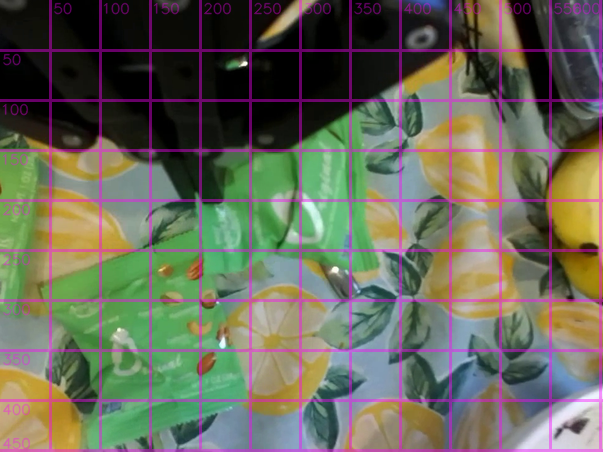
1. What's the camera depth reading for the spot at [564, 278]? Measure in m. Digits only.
0.349
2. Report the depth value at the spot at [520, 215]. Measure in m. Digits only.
0.347
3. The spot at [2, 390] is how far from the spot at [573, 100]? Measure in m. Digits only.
0.383
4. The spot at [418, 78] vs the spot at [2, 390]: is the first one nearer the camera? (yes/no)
No.
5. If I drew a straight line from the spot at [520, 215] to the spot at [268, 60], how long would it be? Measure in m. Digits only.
0.284
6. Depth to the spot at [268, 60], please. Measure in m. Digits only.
0.123
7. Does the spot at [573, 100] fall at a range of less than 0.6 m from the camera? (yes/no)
Yes.
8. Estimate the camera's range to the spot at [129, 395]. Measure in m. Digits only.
0.228
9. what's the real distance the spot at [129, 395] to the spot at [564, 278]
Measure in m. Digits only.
0.309
